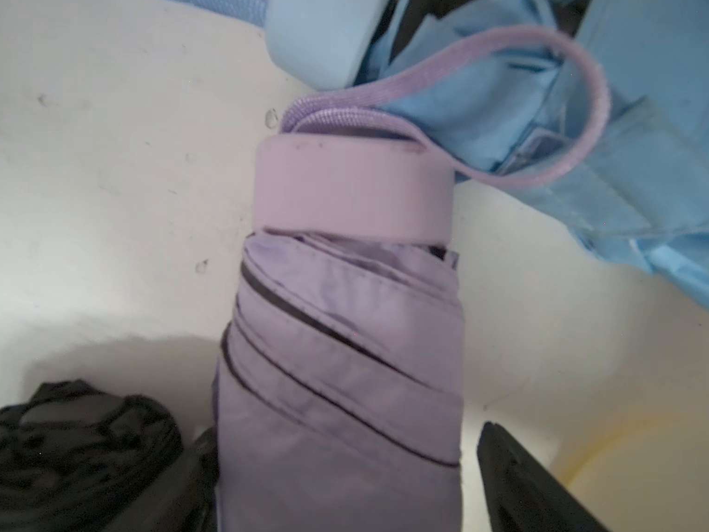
how far is pixel <382, 77> from pixel <245, 155> in real life
Use inches. Answer in a sentence. The direct distance between pixel <245, 155> and pixel <382, 77> works out to 1.9 inches.
camera to pixel <440, 208> distance pls
Use inches. Answer in a sentence. Pixel <440, 208> sits 3.0 inches from the camera.
Along the viewing direction, how far away is pixel <542, 123>, in inches? Answer in a sentence. From the viewpoint of this photo, pixel <542, 123> is 2.5 inches away.
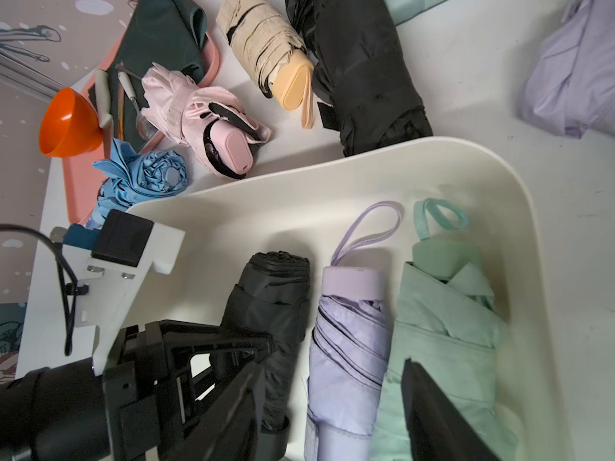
how far is pixel <421, 219> from pixel <614, 446> in real life
Use inches. Answer in a sentence. The direct distance between pixel <614, 446> and pixel <421, 219> works out to 6.6 inches.
camera to pixel <115, 396> distance pls
Use inches. Answer in a sentence. Pixel <115, 396> sits 5.7 inches from the camera.
Along the viewing direction, how far away is pixel <82, 67>, in inches? Answer in a sentence. From the viewpoint of this photo, pixel <82, 67> is 24.8 inches away.
